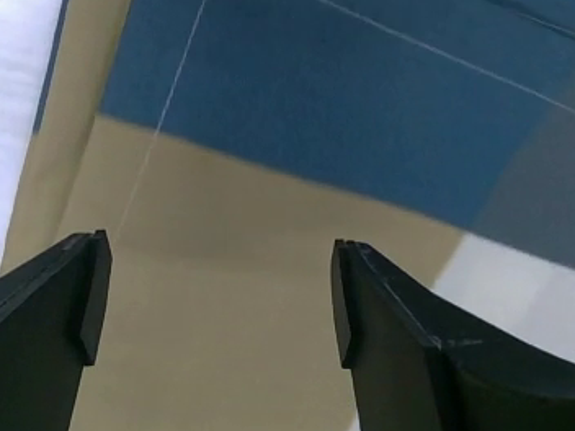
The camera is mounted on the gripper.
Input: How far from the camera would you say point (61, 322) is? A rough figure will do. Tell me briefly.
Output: The camera sees point (61, 322) at a depth of 121 mm.
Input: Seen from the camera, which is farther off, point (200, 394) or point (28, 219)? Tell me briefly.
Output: Of the two, point (200, 394) and point (28, 219), the farther is point (200, 394).
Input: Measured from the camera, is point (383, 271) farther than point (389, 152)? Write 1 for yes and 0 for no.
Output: 0
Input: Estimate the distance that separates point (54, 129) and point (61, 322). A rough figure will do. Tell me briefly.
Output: Point (54, 129) and point (61, 322) are 104 mm apart.
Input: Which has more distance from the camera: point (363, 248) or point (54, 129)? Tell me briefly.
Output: Depth comparison of point (54, 129) and point (363, 248): the farther is point (54, 129).
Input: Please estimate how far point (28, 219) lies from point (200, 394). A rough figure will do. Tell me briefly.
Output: The distance of point (28, 219) from point (200, 394) is about 101 mm.
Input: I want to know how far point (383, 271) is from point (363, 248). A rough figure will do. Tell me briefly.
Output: Going straight from point (383, 271) to point (363, 248) covers 16 mm.
